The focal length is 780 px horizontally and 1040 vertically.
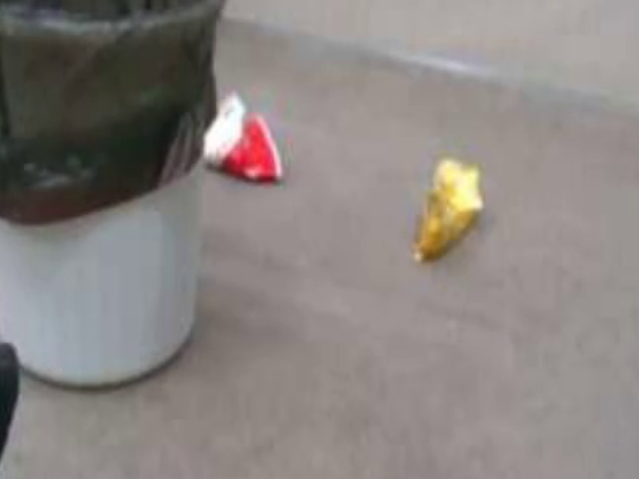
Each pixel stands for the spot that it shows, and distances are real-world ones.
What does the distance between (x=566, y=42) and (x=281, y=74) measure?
1.862 feet

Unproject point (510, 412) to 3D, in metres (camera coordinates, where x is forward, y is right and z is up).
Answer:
(0.702, 0.172, -0.118)

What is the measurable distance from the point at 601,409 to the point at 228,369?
0.35m

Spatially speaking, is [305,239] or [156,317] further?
[305,239]

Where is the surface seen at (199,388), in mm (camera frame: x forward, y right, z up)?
(700, -110, -102)

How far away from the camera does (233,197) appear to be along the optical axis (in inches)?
41.69

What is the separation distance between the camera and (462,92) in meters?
1.52

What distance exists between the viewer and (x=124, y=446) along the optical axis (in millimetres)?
616

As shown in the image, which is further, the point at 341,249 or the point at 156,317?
the point at 341,249

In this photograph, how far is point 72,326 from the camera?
27.03 inches

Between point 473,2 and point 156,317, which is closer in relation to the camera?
point 156,317

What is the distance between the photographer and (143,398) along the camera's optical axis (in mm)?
677

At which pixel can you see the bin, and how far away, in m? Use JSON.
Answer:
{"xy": [77, 161], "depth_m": 0.630}

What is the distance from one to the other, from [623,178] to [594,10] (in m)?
0.42

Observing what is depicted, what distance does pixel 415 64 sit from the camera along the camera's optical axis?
1642mm

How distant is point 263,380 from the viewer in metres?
0.72

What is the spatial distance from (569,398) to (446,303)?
176 millimetres

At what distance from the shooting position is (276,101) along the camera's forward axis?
1.37 m

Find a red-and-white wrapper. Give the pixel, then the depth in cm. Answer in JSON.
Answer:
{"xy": [245, 146], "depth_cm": 114.6}
